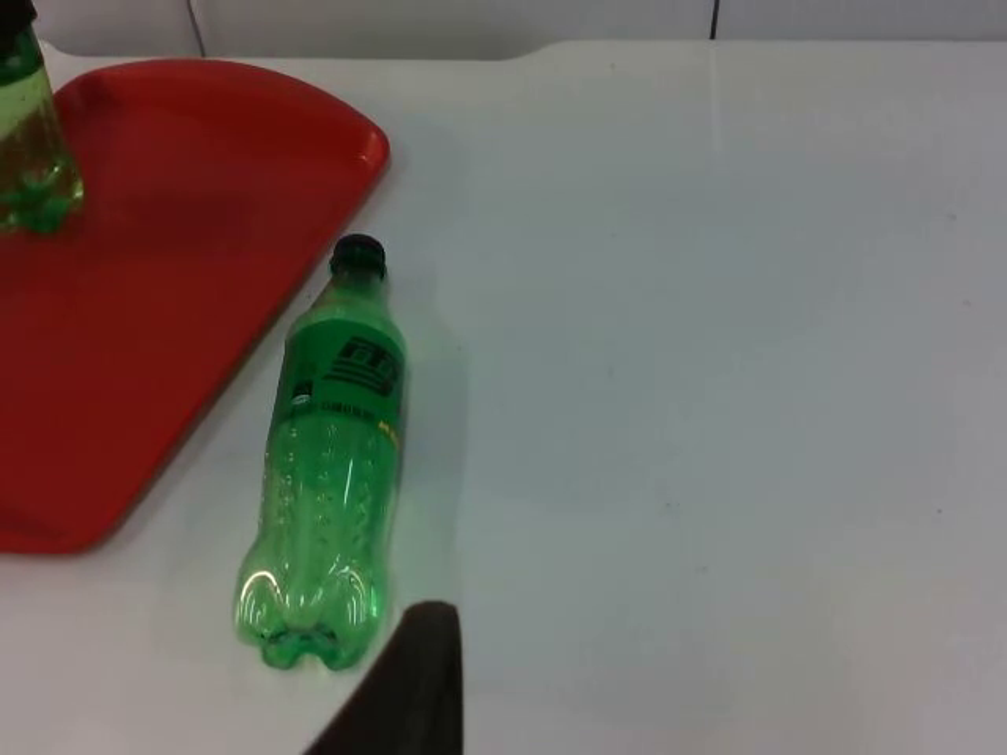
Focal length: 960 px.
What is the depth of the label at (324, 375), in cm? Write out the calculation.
Actual span ≈ 5.8 cm
Edges: (281, 369), (401, 388)
Span in the image = √((401 − 281)² + (388 − 369)²) = 121 px
Depth = focal length × actual span / span in the image = 960 × 5.8 / 121 = 46.0 cm
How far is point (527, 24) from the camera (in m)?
0.72
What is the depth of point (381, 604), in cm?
41.4
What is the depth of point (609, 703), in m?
0.40
